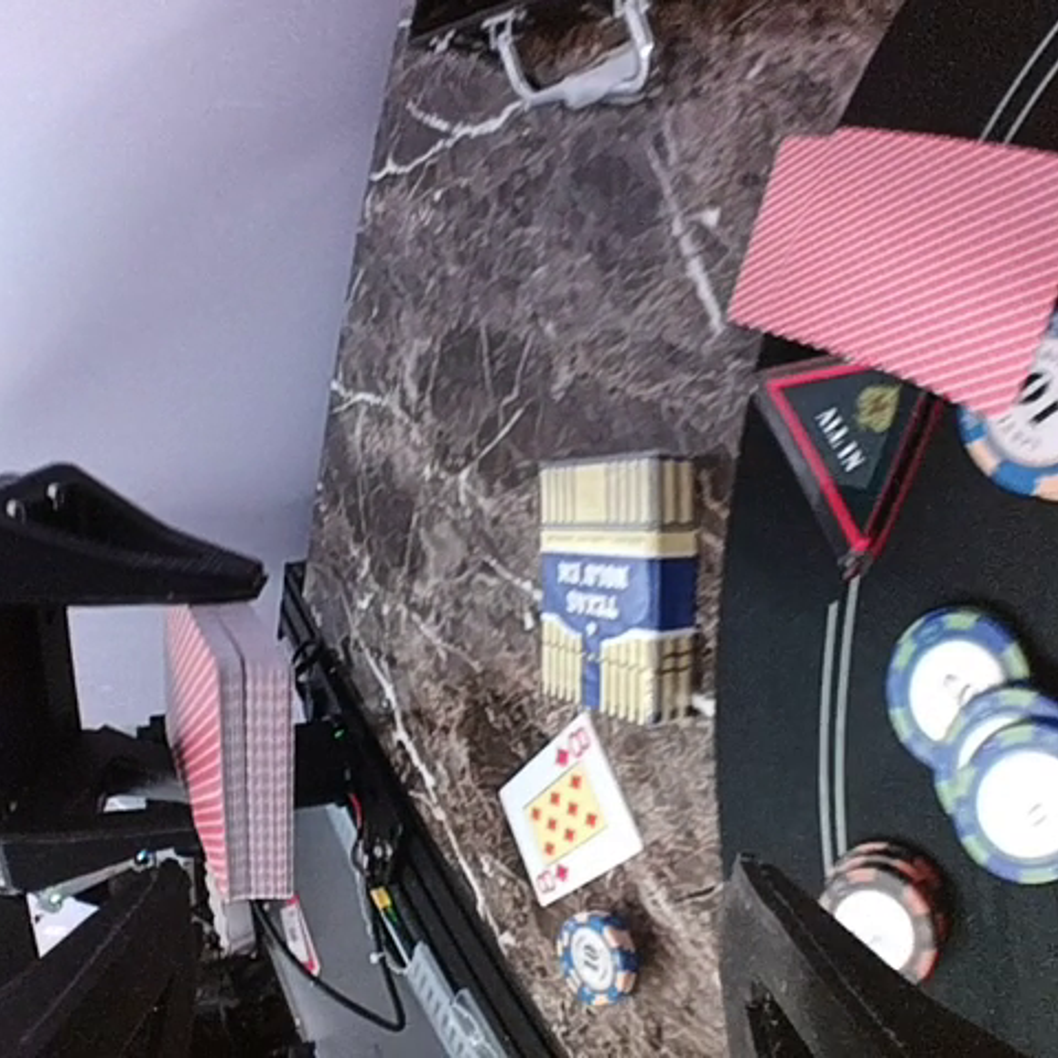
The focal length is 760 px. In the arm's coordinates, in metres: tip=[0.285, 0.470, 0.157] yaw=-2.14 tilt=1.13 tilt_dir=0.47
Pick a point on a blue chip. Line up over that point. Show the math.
Blue chip: pixel (1032, 805)
Spot straight below the gripper: (930, 743)
Gap right in the picture ~ 0.031 m
Gap up in the picture ~ -0.010 m
Picture right, in the arm's axes = (cos(yaw), sin(yaw)) = (cos(-2.14), sin(-2.14)) = (-0.539, -0.842)
Picture up, in the arm's axes = (-sin(yaw), cos(yaw)) = (0.842, -0.539)
Move = gap right * picture right + gap up * picture up = 0.031 * (-0.539, -0.842) + (-0.010) * (0.842, -0.539) = (-0.025, -0.021) m
Goal = tip + move = (0.285, 0.470) + (-0.025, -0.021) = (0.260, 0.449) m
Distance to move = sqrt((-0.025)**2 + (-0.021)**2) = 0.033 m
Lined up before the move (within 0.02 m)? 0.033 >= 0.02, so no
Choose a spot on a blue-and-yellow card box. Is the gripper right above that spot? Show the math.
Blue-and-yellow card box: pixel (620, 512)
Spot straight below the gripper: (930, 743)
Gap right in the picture ~ -0.110 m
Gap up in the picture ~ 0.062 m
Picture right, in the arm's axes = (cos(yaw), sin(yaw)) = (cos(-2.14), sin(-2.14)) = (-0.539, -0.842)
Picture up, in the arm's axes = (-sin(yaw), cos(yaw)) = (0.842, -0.539)
Move = gap right * picture right + gap up * picture up = -0.110 * (-0.539, -0.842) + 0.062 * (0.842, -0.539) = (0.111, 0.059) m
Goal = tip + move = (0.285, 0.470) + (0.111, 0.059) = (0.396, 0.529) m
Distance to move = sqrt(0.111**2 + 0.059**2) = 0.126 m
Lined up (within 0.02 m)? 0.126 >= 0.02, so no
